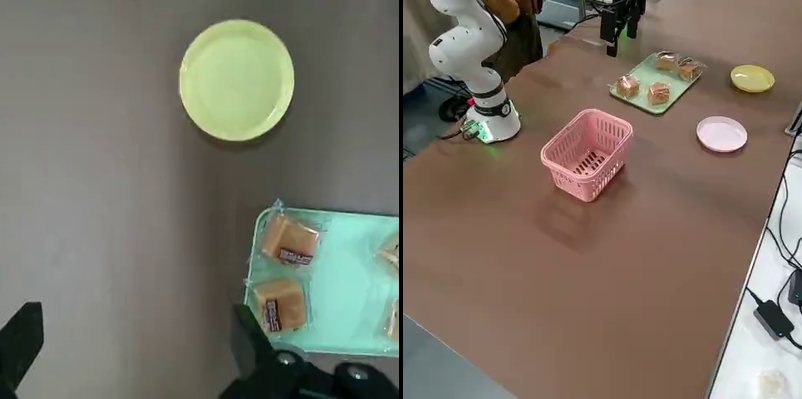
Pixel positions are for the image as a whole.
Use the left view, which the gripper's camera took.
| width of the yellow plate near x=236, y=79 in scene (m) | 0.19 |
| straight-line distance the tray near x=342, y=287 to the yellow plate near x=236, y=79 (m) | 0.42 |
